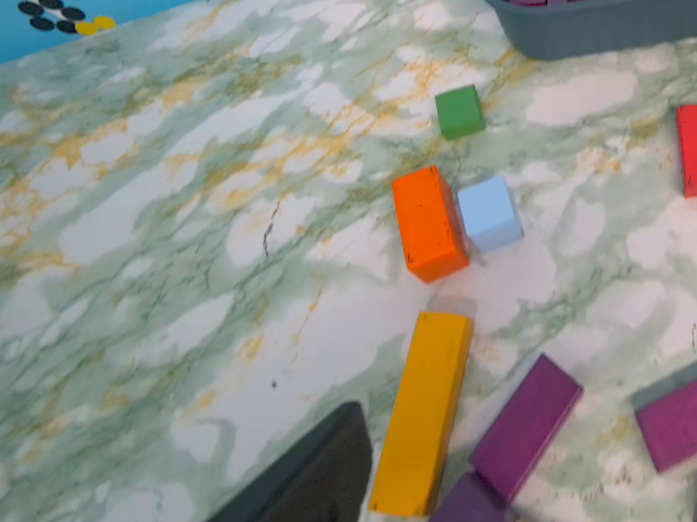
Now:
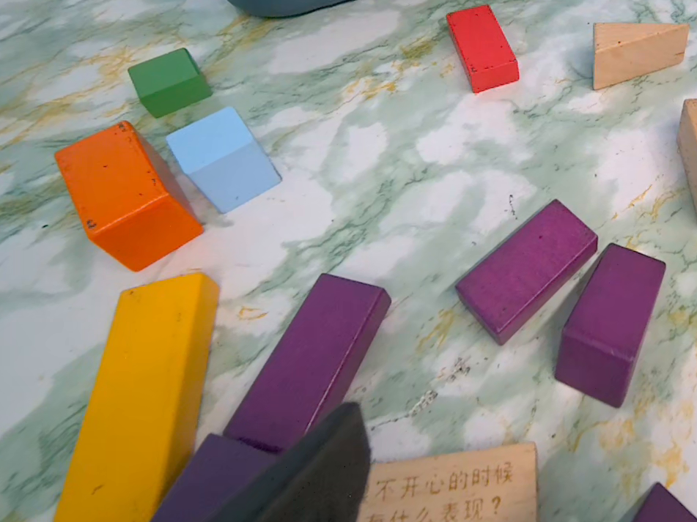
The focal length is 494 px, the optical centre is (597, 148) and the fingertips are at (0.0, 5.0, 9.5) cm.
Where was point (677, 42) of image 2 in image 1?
out of view
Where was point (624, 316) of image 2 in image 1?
out of view
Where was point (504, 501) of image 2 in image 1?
out of view
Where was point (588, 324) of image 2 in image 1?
out of view
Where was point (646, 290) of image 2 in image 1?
out of view
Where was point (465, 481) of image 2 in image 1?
out of view
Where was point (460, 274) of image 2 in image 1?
[639, 389]
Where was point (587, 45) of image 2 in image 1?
out of view
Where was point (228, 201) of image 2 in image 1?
[486, 246]
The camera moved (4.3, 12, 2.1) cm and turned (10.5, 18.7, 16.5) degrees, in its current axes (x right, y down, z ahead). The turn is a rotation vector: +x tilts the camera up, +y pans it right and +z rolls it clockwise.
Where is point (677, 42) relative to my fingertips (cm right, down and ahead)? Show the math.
Same point in image 1: out of view, so can't triangulate
Depth ≈ 30.8 cm
Right of the camera ≈ 5.0 cm
Down from the camera ≈ -6.2 cm
From the fingertips = (right, down, depth) - fingertips = (5.0, -6.2, 30.8) - (0.0, 5.0, 9.5) = (5.0, -11.2, 21.3) cm
Is that point where the fingertips would close? no
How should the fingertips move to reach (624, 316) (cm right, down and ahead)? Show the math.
Same point in image 1: out of view, so can't triangulate
Depth ≈ 19.9 cm
Right of the camera ≈ 1.1 cm
Down from the camera ≈ 6.4 cm
From the fingertips = (right, down, depth) - fingertips = (1.1, 6.4, 19.9) - (0.0, 5.0, 9.5) = (1.1, 1.4, 10.4) cm
Is that point where the fingertips would close? no
